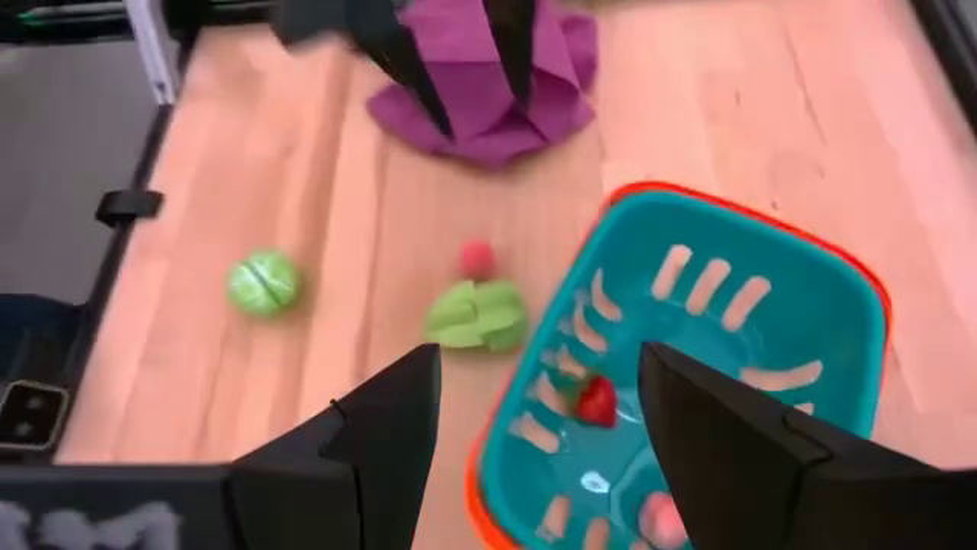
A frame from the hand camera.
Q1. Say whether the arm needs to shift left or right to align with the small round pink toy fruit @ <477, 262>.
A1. Left.

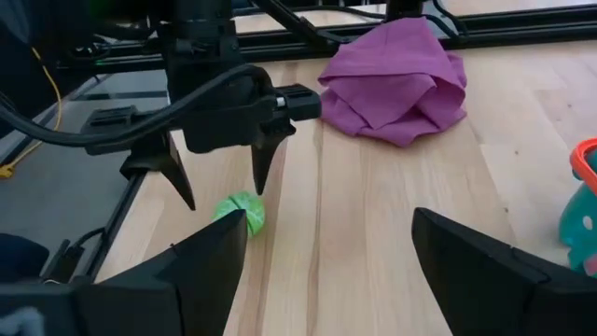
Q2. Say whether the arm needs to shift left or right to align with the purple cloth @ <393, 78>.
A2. Right.

